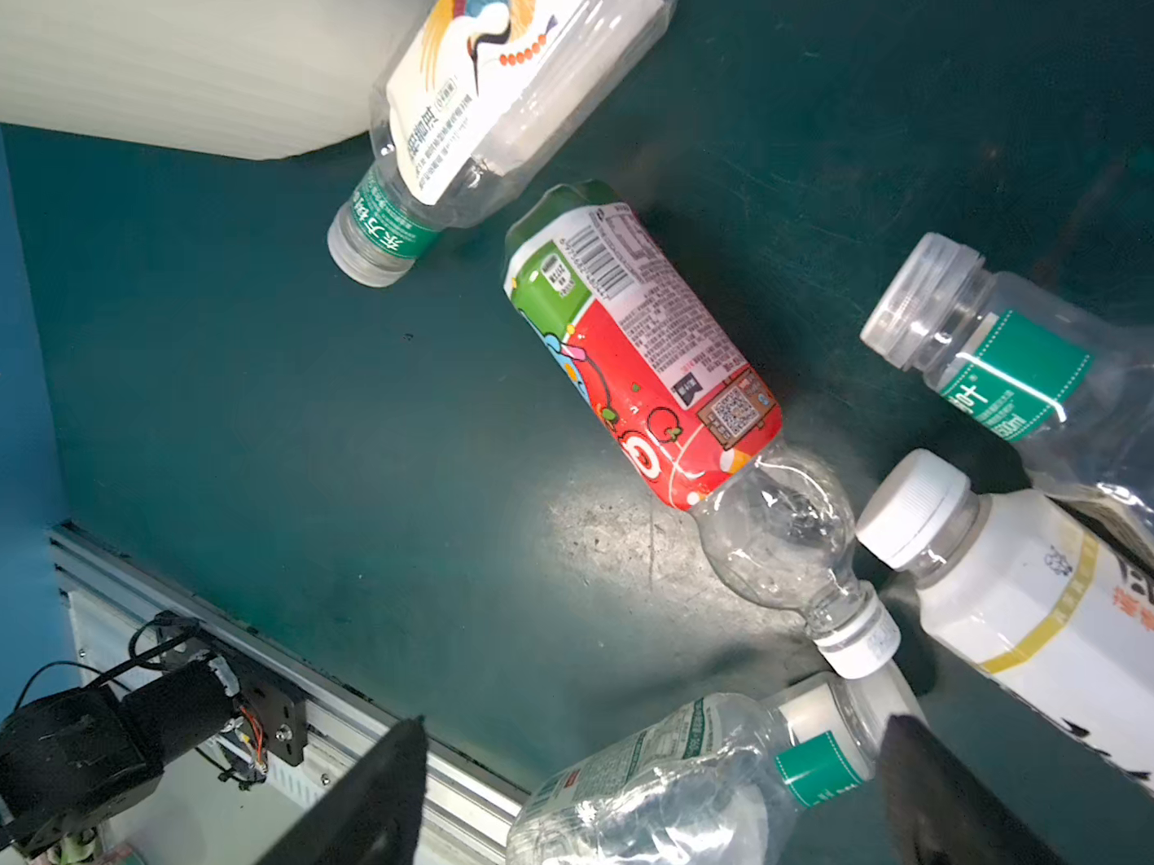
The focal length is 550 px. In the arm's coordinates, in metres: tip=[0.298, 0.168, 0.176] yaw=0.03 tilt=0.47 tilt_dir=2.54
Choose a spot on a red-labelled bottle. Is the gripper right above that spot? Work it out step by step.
Red-labelled bottle: pixel (647, 347)
Where the gripper would land: (765, 535)
Offset right in the picture ≈ -0.043 m
Offset up in the picture ≈ 0.065 m
Picture right, in the arm's axes = (cos(yaw), sin(yaw)) = (cos(0.03), sin(0.03)) = (1.000, 0.030)
Picture up, in the arm's axes = (-sin(yaw), cos(yaw)) = (-0.030, 1.000)
Move = offset right * picture right + offset up * picture up = -0.043 * (1.000, 0.030) + 0.065 * (-0.030, 1.000) = (-0.045, 0.064) m
New position = tip + move = (0.298, 0.168) + (-0.045, 0.064) = (0.253, 0.232) m
Length of the move = sqrt((-0.045)^2 + 0.064^2) = 0.078 m
Lined up (within 0.02 m)? 0.078 >= 0.02, so no
